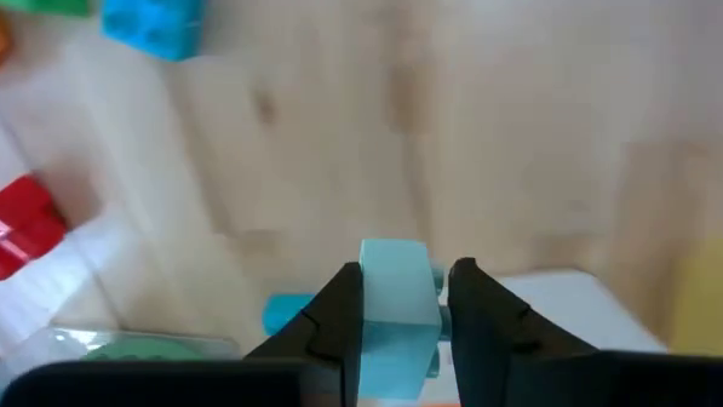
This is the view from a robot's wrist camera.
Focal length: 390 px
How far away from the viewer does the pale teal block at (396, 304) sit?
approx. 9.7 cm
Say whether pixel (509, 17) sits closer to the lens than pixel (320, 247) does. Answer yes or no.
yes
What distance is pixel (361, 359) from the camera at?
approx. 9.7 cm
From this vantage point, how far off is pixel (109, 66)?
approx. 18.9 cm
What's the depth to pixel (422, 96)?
approx. 18.4 cm
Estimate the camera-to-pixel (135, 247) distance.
approx. 23.7 cm
